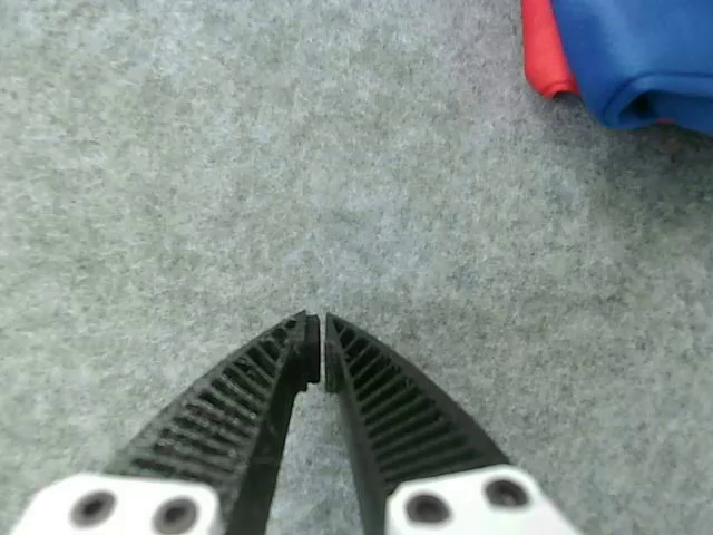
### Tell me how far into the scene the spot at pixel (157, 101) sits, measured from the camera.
0.136 m

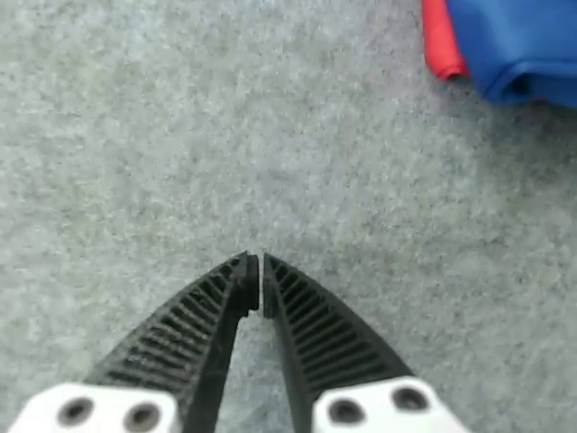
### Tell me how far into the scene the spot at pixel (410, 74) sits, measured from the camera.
0.139 m

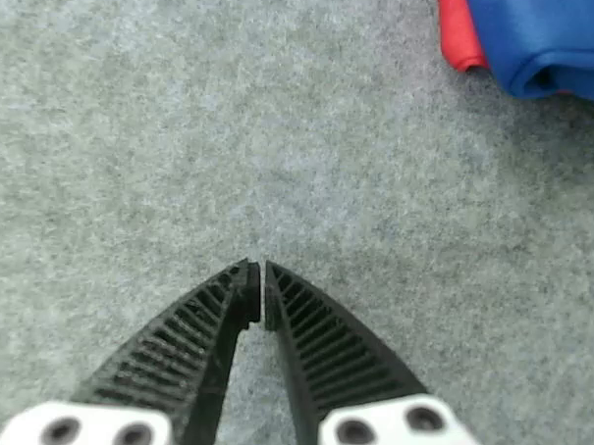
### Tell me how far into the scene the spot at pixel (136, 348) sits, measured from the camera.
0.093 m

